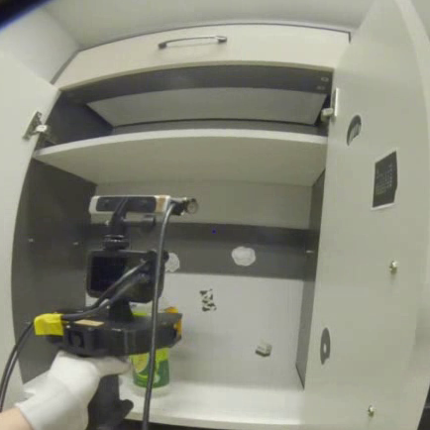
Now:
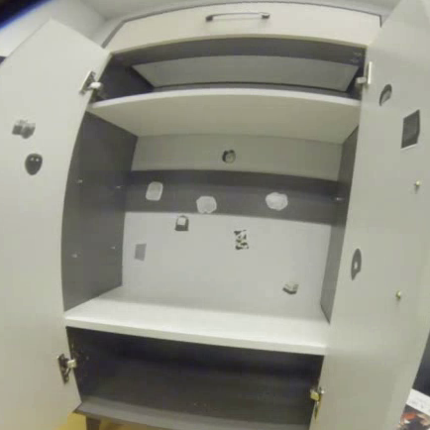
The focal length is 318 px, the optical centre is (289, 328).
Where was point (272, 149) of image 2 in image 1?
[237, 196]
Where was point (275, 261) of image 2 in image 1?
[245, 322]
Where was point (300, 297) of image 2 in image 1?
[274, 360]
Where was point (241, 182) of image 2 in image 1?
[205, 236]
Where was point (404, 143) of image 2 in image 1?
[377, 197]
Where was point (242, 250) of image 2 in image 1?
[209, 312]
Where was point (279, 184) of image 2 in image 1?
[246, 237]
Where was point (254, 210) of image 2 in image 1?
[220, 267]
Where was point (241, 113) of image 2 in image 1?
[198, 158]
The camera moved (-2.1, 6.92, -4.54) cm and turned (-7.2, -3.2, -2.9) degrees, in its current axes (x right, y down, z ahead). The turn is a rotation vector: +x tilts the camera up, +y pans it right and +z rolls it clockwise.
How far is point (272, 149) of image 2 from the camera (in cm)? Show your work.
Match in image 1: (237, 196)
Lens distortion: too large to triangulate
Depth ≈ 60.3 cm
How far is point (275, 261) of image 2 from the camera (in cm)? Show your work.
Match in image 1: (245, 322)
Lens distortion: too large to triangulate
Depth ≈ 69.7 cm
